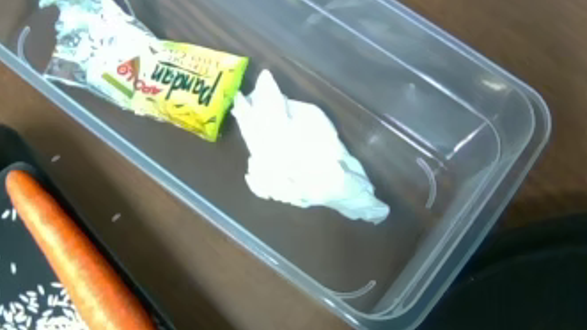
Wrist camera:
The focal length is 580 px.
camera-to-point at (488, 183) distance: 0.27 m
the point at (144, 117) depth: 0.36 m
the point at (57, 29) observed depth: 0.35 m
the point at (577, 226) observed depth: 0.33 m
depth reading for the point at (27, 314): 0.32 m
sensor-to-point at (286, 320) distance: 0.32 m
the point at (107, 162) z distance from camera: 0.35 m
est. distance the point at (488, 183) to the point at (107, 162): 0.22 m
